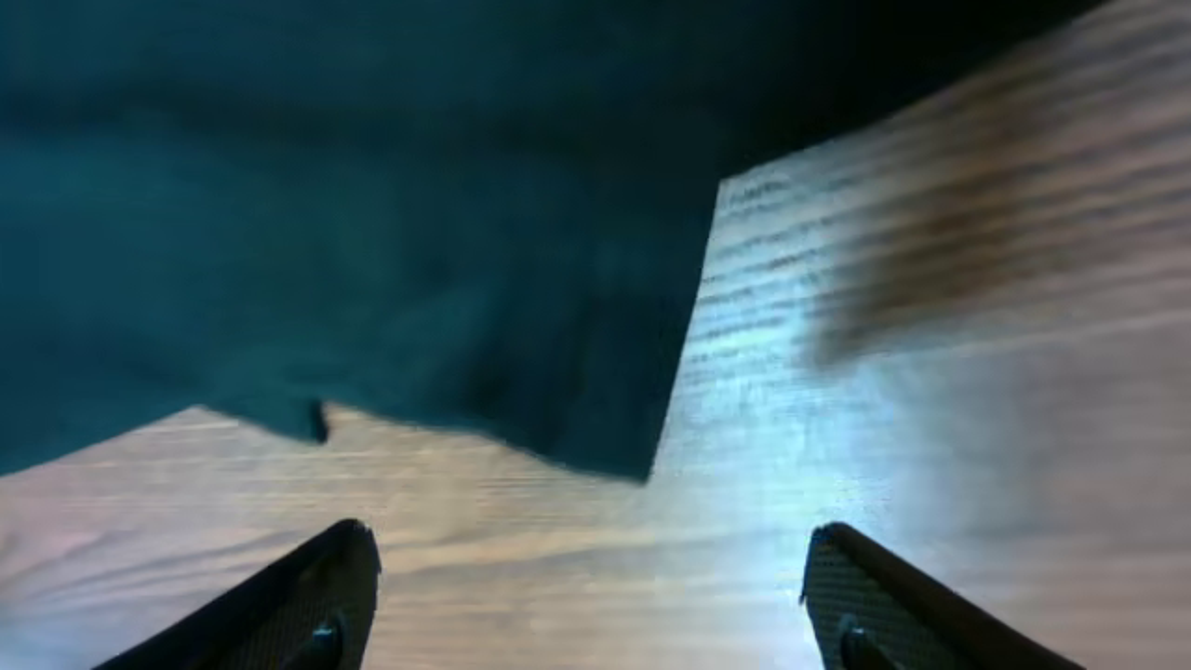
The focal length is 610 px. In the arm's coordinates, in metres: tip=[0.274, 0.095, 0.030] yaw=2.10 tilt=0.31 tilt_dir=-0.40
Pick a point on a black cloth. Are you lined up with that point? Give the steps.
Black cloth: pixel (358, 201)
Spot straight below the gripper: (637, 396)
Error right in the image ≈ -0.057 m
Error up in the image ≈ 0.037 m
Image right, in the arm's axes = (cos(yaw), sin(yaw)) = (cos(2.10), sin(2.10)) = (-0.505, 0.863)
Image up, in the arm's axes = (-sin(yaw), cos(yaw)) = (-0.863, -0.505)
Move = error right * image right + error up * image up = -0.057 * (-0.505, 0.863) + 0.037 * (-0.863, -0.505) = (-0.003, -0.068) m
Goal = tip + move = (0.274, 0.095) + (-0.003, -0.068) = (0.271, 0.027) m
Length of the move = sqrt((-0.003)^2 + (-0.068)^2) = 0.068 m
Lined up (within 0.02 m)? 0.068 >= 0.02, so no
